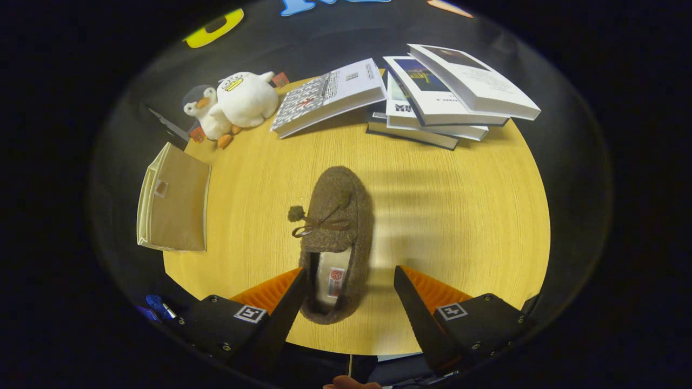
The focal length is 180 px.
- Calculate the distance from the surface at (x=440, y=194) to the desk at (x=459, y=216). Use cm. Answer in a sentence.
- The distance is about 4.8 centimeters.
- Estimate the camera's range to the surface at (x=332, y=185). Use cm. Answer in a sentence.
- That's 21.8 centimeters.
- Can you tell me which is farther away, the desk at (x=459, y=216) or the surface at (x=352, y=225)? Answer in a sentence.
- I'd go with the desk at (x=459, y=216).
- Give me the range from the camera to the surface at (x=465, y=129). Use cm. Answer in a sentence.
- The surface at (x=465, y=129) sits about 19.9 centimeters away.
